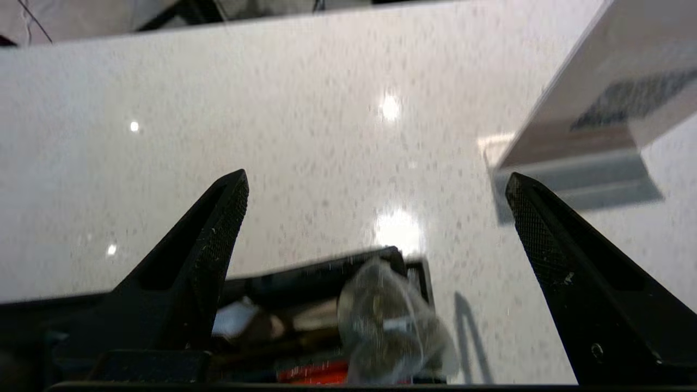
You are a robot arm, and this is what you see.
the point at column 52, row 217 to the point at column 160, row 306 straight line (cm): 29.0
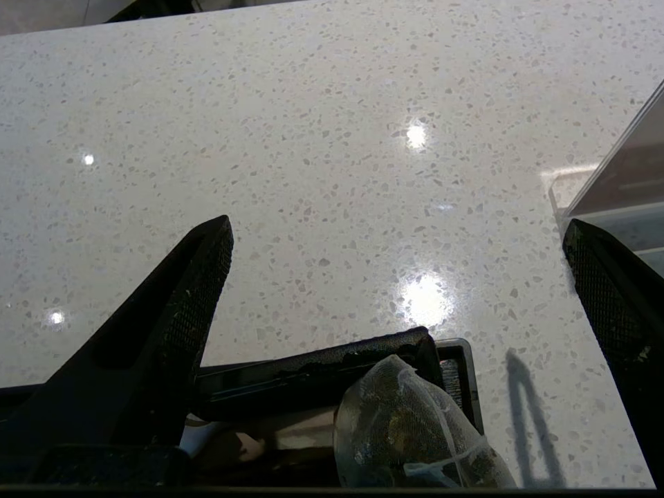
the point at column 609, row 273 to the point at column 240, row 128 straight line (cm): 22.6
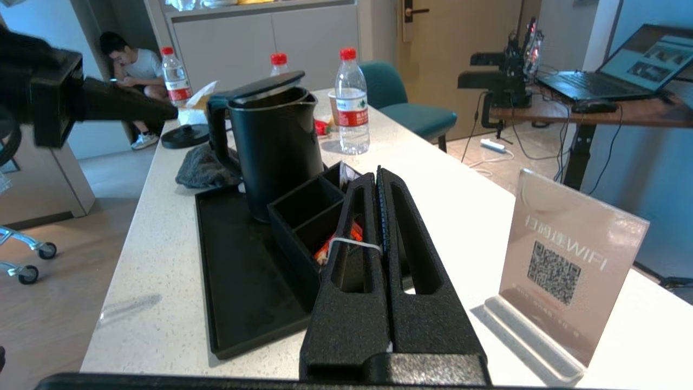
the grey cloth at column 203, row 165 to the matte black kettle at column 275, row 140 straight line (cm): 24.3
